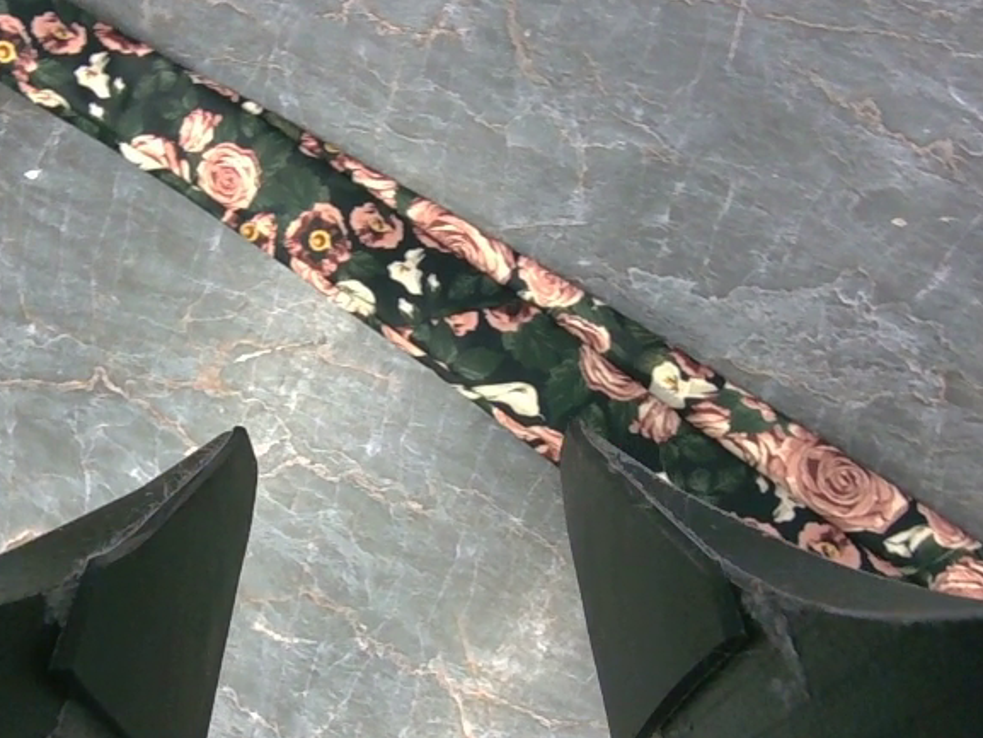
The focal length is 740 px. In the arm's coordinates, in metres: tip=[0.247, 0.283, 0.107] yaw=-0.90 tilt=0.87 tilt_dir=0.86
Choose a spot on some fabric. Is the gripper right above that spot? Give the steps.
Fabric: at (540, 353)
Where the gripper would land: (471, 403)
Offset right in the picture: about 0.022 m
Offset up in the picture: about 0.016 m
Picture right, in the arm's axes = (cos(yaw), sin(yaw)) = (cos(-0.90), sin(-0.90)) = (0.622, -0.783)
Picture up, in the arm's axes = (-sin(yaw), cos(yaw)) = (0.783, 0.622)
Move = offset right * picture right + offset up * picture up = 0.022 * (0.622, -0.783) + 0.016 * (0.783, 0.622) = (0.026, -0.007) m
New position = tip + move = (0.247, 0.283) + (0.026, -0.007) = (0.273, 0.276) m
Length of the move = sqrt(0.026^2 + (-0.007)^2) = 0.027 m
Lined up (within 0.02 m)? 0.027 >= 0.02, so no
